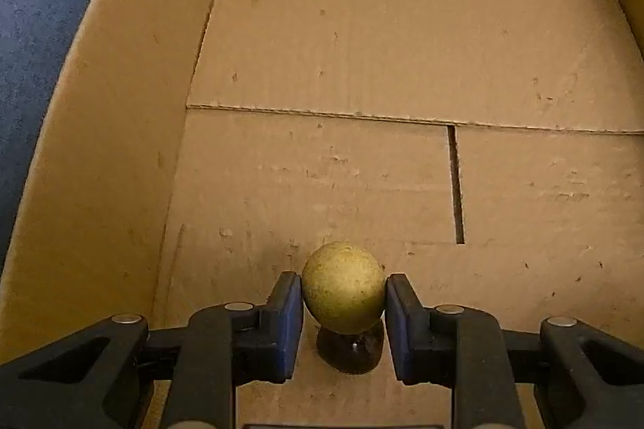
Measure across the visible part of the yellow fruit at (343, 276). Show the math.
Real span ≈ 2.5 cm
Opposite edges: (343, 241), (343, 333)
Apparent span = 333 - 241 = 92 px
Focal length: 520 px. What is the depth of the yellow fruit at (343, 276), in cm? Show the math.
Distance from the camera = focal length × real span / apparent span = 520 × 2.5 / 92 = 14.1 cm
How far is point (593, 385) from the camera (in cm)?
6.9
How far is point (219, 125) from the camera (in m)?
0.25
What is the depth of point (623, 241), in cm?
22.5
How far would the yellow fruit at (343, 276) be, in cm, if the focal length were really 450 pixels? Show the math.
Distance from the camera = focal length × real span / apparent span = 450 × 2.5 / 92 = 12.2 cm
